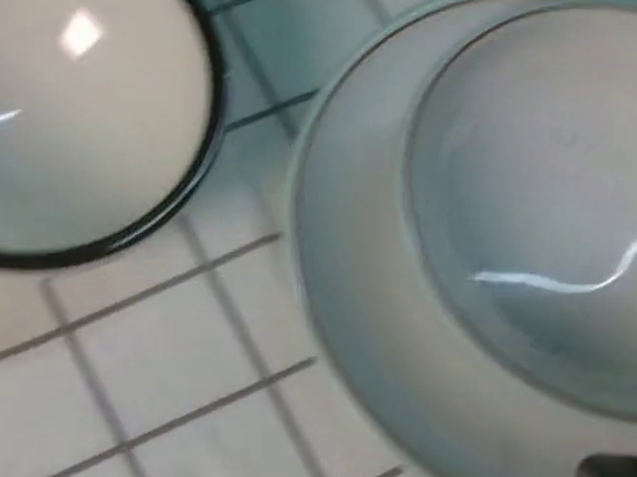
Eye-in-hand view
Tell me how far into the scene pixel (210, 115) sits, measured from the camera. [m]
Maybe 0.309 m.
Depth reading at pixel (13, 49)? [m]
Somewhere near 0.332 m.
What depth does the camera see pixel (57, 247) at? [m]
About 0.304 m from the camera.
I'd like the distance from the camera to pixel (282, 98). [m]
That's 0.371 m.
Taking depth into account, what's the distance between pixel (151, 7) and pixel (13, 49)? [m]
My estimate is 0.044 m.
